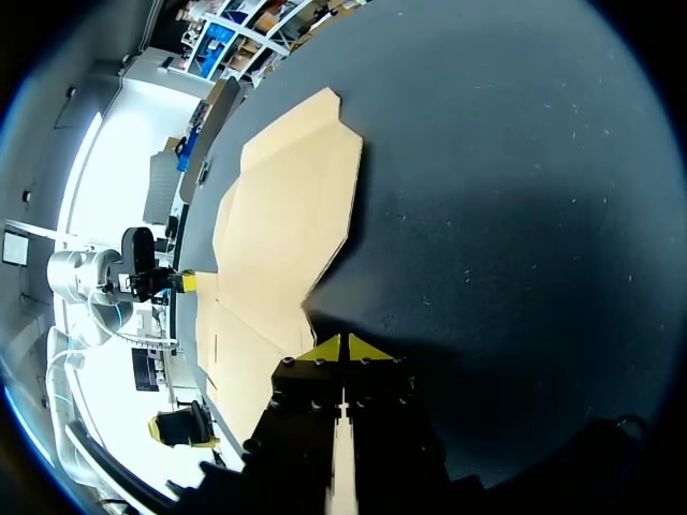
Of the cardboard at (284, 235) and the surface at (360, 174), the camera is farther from the cardboard at (284, 235).
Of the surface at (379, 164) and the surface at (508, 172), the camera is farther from the surface at (379, 164).
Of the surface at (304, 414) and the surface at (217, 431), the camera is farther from the surface at (217, 431).
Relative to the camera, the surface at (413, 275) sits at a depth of 9.6cm.
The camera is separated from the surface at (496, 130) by 7.4cm.
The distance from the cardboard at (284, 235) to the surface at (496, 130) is 15.3cm.
